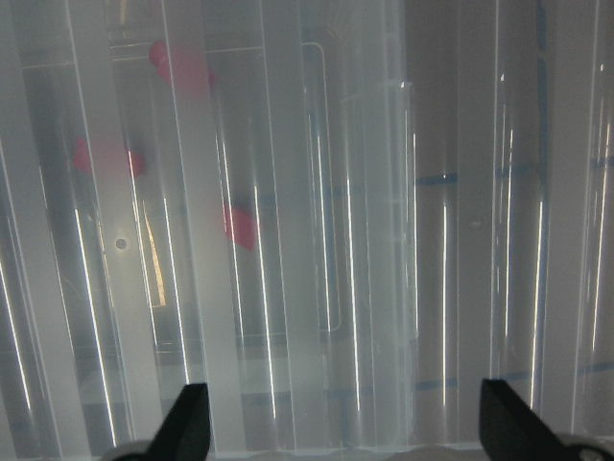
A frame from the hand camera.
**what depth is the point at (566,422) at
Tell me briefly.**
I'd say 20.9 inches.

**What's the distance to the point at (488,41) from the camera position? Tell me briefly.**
About 17.6 inches from the camera.

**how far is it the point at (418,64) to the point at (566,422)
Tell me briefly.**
The distance is about 17.9 inches.

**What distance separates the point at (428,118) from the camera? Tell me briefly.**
The camera is 18.2 inches from the point at (428,118).

